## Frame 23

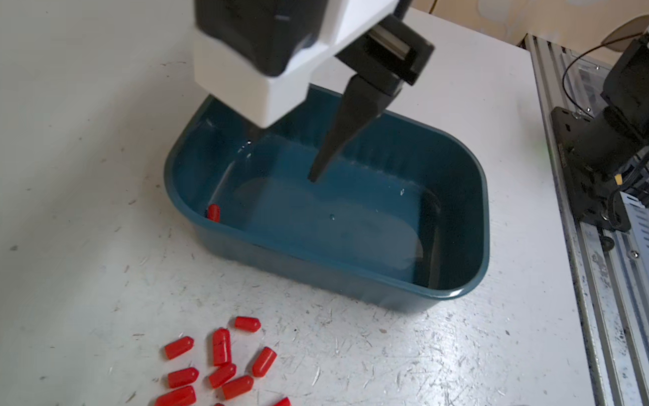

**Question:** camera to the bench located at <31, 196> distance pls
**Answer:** 28.4cm

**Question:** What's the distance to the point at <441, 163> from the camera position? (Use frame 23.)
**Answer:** 32.8cm

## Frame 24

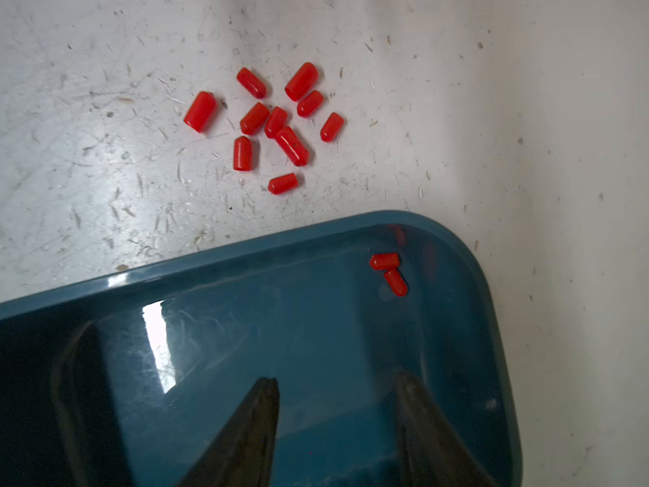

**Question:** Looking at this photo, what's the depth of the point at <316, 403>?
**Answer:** 18.2cm

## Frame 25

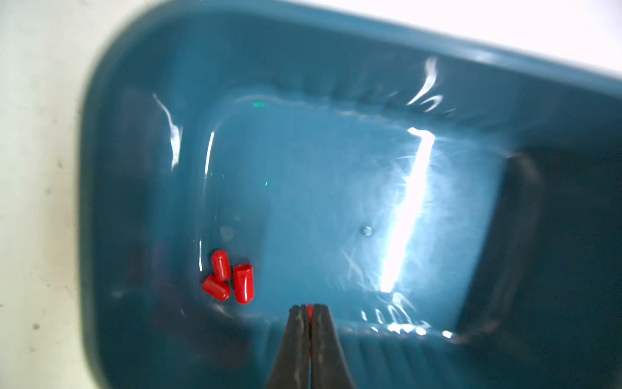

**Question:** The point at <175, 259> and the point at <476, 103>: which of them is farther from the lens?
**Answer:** The point at <175, 259>

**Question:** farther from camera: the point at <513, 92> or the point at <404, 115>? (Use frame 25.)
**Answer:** The point at <404, 115>

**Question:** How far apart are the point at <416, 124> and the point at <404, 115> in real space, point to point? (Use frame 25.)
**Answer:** 0.9cm

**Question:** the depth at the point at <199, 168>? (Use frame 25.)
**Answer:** 13.1cm

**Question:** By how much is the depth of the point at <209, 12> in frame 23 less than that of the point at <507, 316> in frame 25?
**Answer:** 5.0cm

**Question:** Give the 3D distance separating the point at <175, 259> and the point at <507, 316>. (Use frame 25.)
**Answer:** 22.8cm

